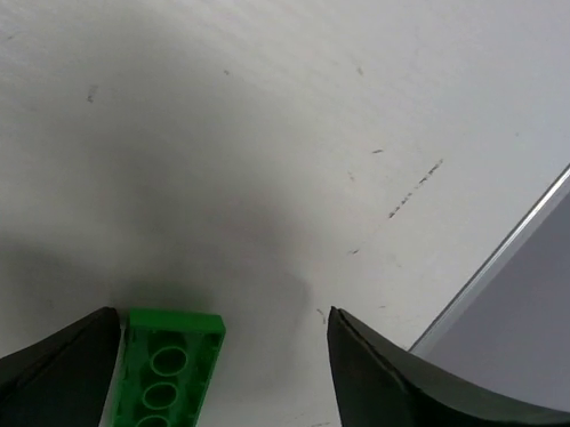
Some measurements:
[INFO] gripper lateral delta to the smaller green lego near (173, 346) (meters; use signs: + is right): -0.015
